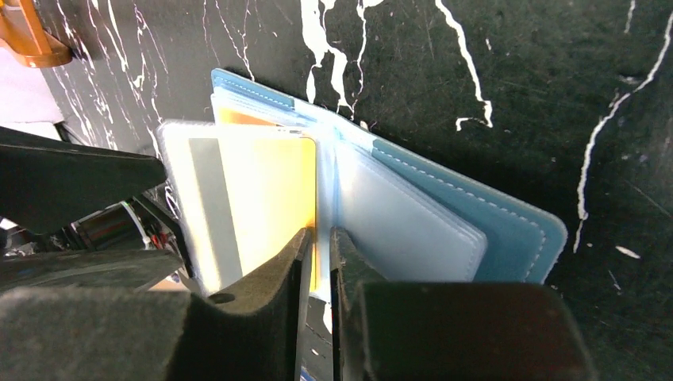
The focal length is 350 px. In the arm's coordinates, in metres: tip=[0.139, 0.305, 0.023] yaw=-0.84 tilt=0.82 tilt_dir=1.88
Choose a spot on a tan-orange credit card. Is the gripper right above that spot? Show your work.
Tan-orange credit card: pixel (261, 186)
Going straight down, the gripper lands at: (320, 233)
Offset right in the picture ≈ -0.021 m
Offset up in the picture ≈ 0.020 m
Picture right, in the arm's axes = (cos(yaw), sin(yaw)) = (cos(-0.84), sin(-0.84)) = (0.667, -0.745)
Picture up, in the arm's axes = (-sin(yaw), cos(yaw)) = (0.745, 0.667)
Move = offset right × picture right + offset up × picture up = -0.021 × (0.667, -0.745) + 0.020 × (0.745, 0.667) = (0.001, 0.029) m
Goal = tip + move = (0.139, 0.305) + (0.001, 0.029) = (0.140, 0.334) m
Length of the move = √(0.001² + 0.029²) = 0.029 m
Lined up (within 0.02 m)? 0.029 ≥ 0.02, so no
